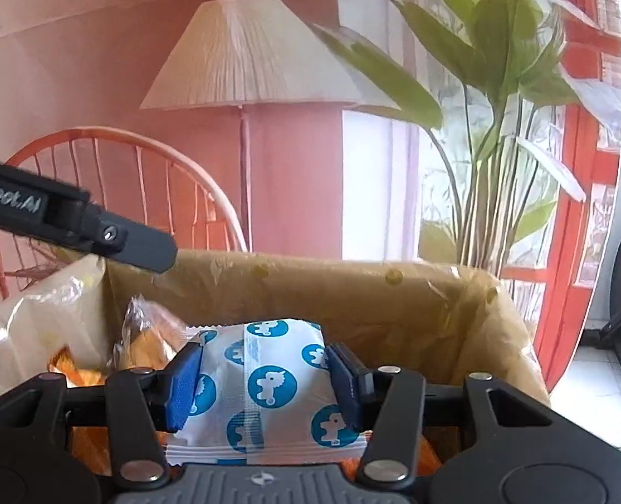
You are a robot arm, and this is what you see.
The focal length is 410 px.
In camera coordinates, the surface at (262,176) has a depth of 0.45 m.
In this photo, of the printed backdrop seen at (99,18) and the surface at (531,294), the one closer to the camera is the printed backdrop seen at (99,18).
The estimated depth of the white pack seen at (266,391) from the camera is 0.13 m.
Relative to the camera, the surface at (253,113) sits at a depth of 0.42 m.
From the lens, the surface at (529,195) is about 0.45 m away.
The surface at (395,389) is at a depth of 0.09 m.
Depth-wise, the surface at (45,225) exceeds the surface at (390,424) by 0.05 m.
